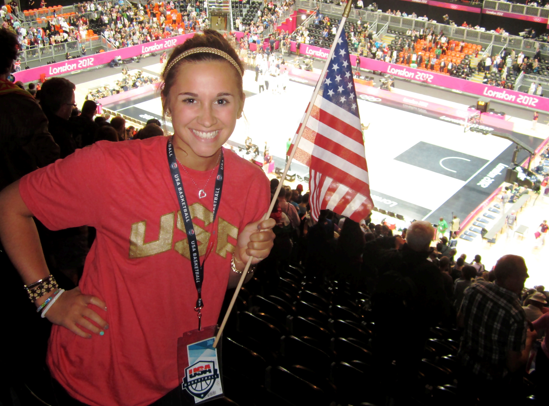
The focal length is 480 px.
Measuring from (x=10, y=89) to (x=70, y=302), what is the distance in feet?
5.44

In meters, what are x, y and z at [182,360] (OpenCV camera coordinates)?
(-0.34, 0.58, 1.77)

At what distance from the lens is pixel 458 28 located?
1144 inches

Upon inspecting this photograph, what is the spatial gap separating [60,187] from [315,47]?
30.2 m

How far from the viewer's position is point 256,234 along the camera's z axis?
1900 millimetres

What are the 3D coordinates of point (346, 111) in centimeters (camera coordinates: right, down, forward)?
(56, -71, 372)

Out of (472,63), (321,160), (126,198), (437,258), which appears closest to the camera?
(126,198)

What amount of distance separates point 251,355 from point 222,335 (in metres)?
1.31

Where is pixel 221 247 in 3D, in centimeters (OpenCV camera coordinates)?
(-21, 17, 189)

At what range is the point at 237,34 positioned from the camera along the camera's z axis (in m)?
32.5

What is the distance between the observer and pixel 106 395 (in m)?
1.71

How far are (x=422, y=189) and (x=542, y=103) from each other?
36.0 ft

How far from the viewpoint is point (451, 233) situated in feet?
48.9

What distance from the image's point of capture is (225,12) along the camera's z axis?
116 feet

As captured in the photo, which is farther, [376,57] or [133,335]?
[376,57]

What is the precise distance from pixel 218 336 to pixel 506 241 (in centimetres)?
1534

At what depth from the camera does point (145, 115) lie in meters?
22.0

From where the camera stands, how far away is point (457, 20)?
31.3 metres

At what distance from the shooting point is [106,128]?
17.5ft

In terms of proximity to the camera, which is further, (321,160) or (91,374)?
(321,160)

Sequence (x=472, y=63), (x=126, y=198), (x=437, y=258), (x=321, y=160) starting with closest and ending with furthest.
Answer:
(x=126, y=198) → (x=321, y=160) → (x=437, y=258) → (x=472, y=63)

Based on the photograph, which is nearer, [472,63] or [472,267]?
[472,267]

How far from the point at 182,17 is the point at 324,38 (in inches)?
391
